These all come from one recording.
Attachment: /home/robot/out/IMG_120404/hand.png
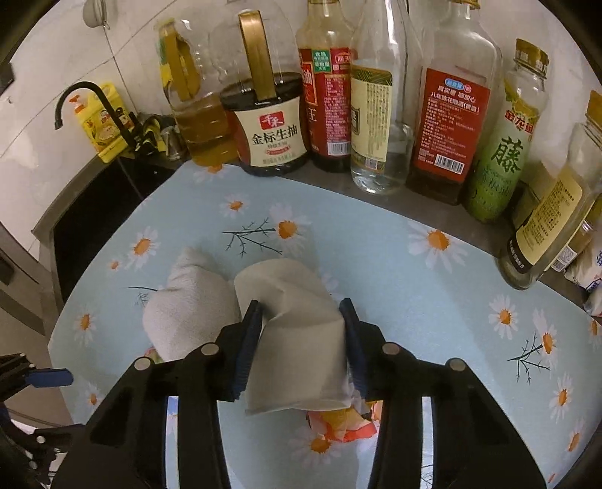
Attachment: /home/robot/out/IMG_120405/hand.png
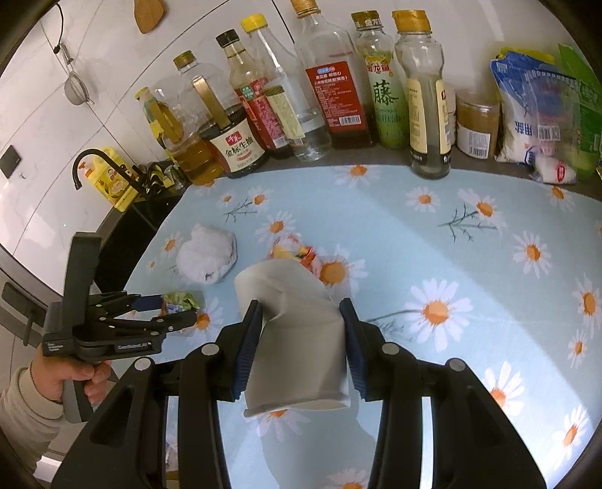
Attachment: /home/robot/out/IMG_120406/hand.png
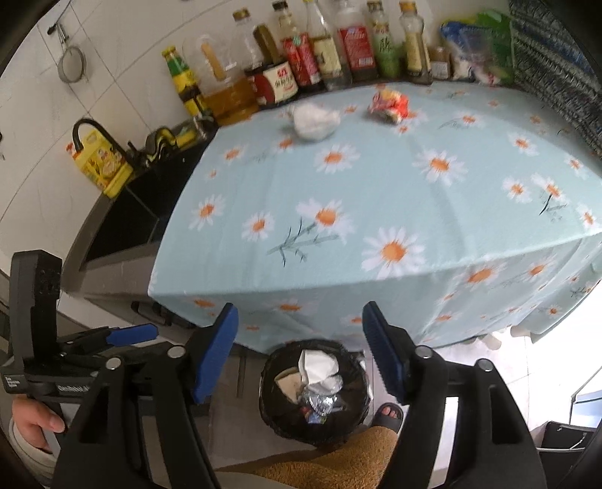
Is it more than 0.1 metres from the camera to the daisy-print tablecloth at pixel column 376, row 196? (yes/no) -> Yes.
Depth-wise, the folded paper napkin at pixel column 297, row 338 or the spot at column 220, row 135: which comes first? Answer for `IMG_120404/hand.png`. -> The folded paper napkin at pixel column 297, row 338.
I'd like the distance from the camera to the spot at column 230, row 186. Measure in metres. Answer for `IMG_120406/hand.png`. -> 0.32 metres.
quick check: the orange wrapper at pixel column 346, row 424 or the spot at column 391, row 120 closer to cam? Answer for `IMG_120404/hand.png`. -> The orange wrapper at pixel column 346, row 424.
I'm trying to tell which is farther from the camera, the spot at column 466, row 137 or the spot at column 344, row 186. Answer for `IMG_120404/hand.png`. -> The spot at column 344, row 186.
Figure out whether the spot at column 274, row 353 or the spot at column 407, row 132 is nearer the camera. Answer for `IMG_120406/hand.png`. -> The spot at column 407, row 132.
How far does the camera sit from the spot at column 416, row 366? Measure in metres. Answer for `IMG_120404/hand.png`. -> 0.07 metres.
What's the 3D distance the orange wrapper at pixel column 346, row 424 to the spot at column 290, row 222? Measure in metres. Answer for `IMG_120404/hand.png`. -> 0.19 metres.
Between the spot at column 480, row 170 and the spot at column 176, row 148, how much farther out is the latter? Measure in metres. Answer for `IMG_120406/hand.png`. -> 0.34 metres.
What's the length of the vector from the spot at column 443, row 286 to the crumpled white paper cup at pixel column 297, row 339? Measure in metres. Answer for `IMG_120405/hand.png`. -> 0.15 metres.
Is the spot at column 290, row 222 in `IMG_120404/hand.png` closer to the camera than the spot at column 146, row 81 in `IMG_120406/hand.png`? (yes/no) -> Yes.
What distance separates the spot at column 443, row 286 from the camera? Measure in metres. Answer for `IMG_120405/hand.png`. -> 0.17 metres.
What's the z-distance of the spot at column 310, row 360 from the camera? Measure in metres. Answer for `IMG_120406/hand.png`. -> 0.49 metres.
